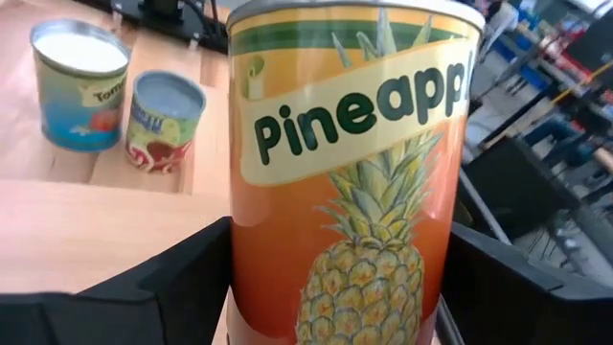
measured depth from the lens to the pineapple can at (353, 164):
6.6 centimeters
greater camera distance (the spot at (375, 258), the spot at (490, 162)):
The spot at (490, 162)
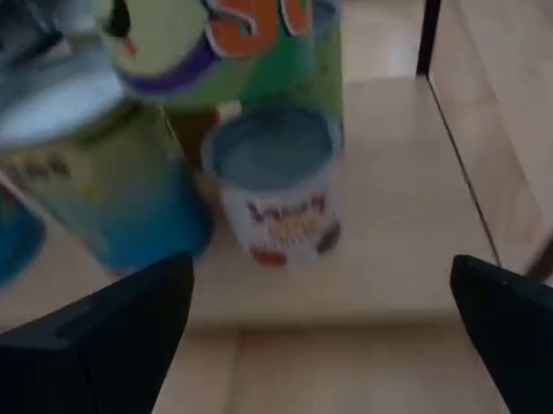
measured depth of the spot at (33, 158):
13.7 centimeters
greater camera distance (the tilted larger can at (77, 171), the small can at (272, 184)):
The small can
